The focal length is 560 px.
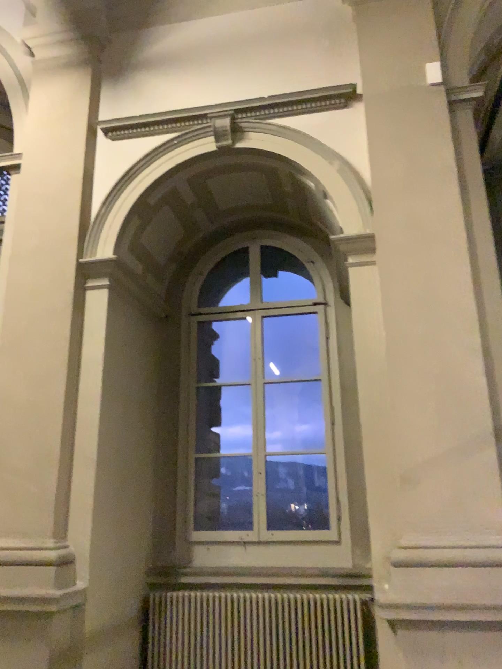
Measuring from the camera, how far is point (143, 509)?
436cm

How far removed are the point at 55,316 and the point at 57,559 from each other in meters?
1.60

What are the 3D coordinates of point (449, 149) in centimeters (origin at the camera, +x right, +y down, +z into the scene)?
(132, -118, 370)

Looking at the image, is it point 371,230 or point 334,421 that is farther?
point 334,421

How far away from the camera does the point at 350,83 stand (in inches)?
164

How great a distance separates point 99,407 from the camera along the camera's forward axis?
3789 mm

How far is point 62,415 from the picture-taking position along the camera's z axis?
3.70m

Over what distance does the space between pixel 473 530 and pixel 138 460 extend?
2468 mm

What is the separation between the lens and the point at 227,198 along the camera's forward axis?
4.78 meters

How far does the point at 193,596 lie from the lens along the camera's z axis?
4094 millimetres

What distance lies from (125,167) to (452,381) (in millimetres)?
2878

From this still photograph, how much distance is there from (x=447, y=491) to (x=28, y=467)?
2.58 m

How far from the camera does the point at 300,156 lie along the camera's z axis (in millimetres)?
4023

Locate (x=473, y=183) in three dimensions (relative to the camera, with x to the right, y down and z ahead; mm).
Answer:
(1470, -951, 3674)

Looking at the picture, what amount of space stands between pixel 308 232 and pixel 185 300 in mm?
1236

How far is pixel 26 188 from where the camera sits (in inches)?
171

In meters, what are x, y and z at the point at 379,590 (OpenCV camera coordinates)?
(0.69, 1.41, 2.98)

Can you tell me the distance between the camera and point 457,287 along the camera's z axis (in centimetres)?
338

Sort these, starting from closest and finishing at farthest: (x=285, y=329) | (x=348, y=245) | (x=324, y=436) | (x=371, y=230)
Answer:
1. (x=371, y=230)
2. (x=348, y=245)
3. (x=324, y=436)
4. (x=285, y=329)

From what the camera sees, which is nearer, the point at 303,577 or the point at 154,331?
the point at 303,577

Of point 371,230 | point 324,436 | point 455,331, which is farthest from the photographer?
point 324,436

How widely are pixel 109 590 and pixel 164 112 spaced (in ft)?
11.6

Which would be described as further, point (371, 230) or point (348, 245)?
point (348, 245)
